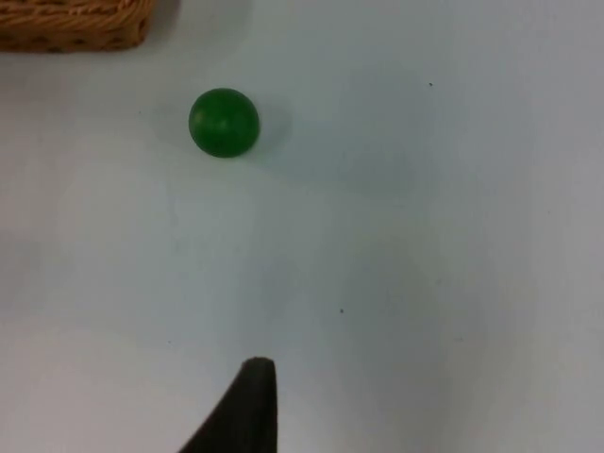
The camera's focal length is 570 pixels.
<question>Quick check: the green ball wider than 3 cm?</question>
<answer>Yes</answer>
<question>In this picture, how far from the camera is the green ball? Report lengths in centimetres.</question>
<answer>35.7 cm</answer>
